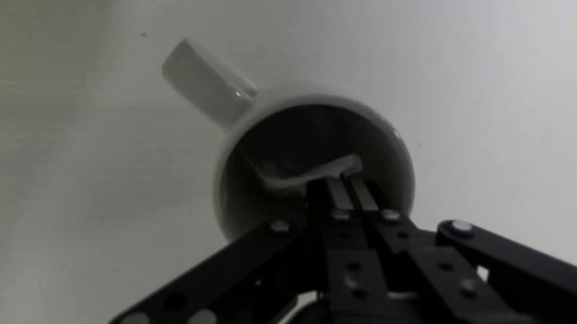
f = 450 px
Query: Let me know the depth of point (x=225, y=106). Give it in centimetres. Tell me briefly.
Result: About 24.0 centimeters from the camera.
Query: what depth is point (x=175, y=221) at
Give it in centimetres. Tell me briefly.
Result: Point (x=175, y=221) sits about 26.8 centimeters away.
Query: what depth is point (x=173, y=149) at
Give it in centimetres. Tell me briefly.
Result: Around 25.4 centimeters.
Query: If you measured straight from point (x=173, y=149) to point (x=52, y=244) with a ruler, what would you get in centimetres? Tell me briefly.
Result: ~9.8 centimeters
